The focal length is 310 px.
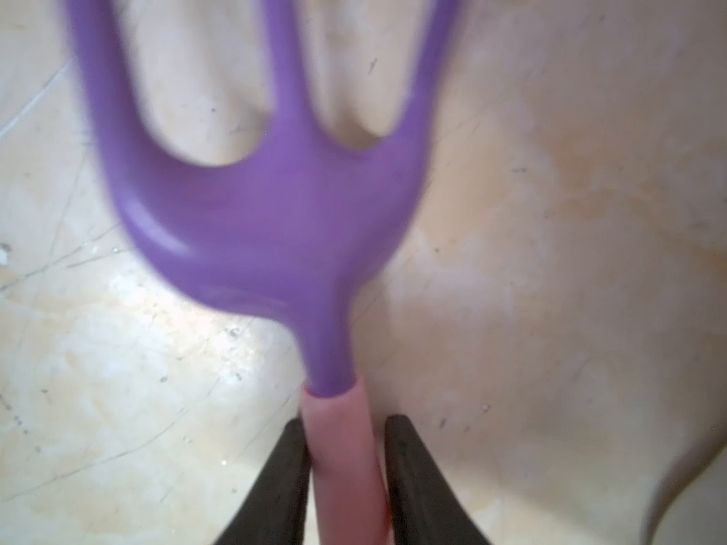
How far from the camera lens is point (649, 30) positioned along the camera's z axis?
85mm

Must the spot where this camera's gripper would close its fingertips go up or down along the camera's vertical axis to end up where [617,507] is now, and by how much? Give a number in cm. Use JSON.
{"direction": "down", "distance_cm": 2.8}

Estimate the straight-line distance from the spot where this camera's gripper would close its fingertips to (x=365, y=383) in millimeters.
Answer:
18

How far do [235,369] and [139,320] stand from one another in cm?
3.1

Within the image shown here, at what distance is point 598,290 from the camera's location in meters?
0.098

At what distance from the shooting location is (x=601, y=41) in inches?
3.32

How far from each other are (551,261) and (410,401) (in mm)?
59

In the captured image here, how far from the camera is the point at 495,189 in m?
0.089

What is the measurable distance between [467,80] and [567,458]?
4.62 inches

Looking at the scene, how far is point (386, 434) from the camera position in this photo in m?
0.094

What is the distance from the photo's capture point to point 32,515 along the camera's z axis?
95 millimetres

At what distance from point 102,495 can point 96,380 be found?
1.53 inches

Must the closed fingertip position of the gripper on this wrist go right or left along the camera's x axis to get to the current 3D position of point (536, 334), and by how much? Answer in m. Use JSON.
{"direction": "right", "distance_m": 0.059}

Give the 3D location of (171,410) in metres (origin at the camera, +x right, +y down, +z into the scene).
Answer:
(-0.061, 0.041, 0.093)

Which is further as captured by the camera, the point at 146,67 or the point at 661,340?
the point at 661,340

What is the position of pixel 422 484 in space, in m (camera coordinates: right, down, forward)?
(0.013, 0.043, 0.068)

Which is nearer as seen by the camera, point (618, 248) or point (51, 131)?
point (51, 131)

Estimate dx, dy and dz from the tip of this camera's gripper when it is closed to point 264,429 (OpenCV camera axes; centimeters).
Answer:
(-2.6, -0.2, 0.1)

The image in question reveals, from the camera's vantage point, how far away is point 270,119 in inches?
3.11

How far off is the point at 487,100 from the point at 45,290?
0.440ft

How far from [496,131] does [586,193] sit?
0.105ft

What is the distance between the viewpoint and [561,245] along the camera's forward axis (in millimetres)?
94

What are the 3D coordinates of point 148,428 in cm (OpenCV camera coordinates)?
(-6.8, 4.6, 9.3)

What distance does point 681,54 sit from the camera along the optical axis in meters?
0.087

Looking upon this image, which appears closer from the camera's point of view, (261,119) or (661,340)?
(261,119)
